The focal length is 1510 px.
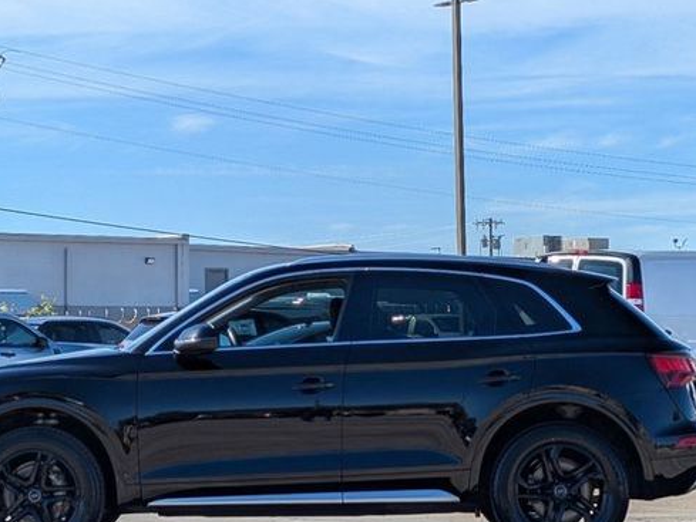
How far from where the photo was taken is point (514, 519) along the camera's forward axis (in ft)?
29.4

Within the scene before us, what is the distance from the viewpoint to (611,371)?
9076mm

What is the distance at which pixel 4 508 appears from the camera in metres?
8.97

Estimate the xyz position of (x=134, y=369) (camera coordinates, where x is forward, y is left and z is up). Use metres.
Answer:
(9.00, 1.28, -0.65)

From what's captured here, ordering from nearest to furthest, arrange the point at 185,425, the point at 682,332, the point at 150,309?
the point at 185,425 < the point at 682,332 < the point at 150,309

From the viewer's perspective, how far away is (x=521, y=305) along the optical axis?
931cm

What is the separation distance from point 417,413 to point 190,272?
56067mm

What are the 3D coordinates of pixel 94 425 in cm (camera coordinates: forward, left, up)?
(891, 150, -98)

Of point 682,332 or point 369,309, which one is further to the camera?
point 682,332

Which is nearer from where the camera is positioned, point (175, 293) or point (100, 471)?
point (100, 471)

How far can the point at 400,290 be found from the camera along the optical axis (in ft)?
30.5

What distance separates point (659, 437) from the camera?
9016 mm

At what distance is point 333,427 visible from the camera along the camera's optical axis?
895 centimetres

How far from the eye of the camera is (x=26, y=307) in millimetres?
51570

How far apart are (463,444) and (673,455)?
126 centimetres

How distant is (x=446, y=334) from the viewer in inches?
362

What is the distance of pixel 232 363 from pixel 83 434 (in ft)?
3.26

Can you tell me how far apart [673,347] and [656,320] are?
7599mm

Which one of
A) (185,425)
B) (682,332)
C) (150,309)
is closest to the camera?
(185,425)

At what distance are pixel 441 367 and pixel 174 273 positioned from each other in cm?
5352

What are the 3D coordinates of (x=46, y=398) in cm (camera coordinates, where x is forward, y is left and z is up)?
(891, 179, -82)

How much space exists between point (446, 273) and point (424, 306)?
0.25m
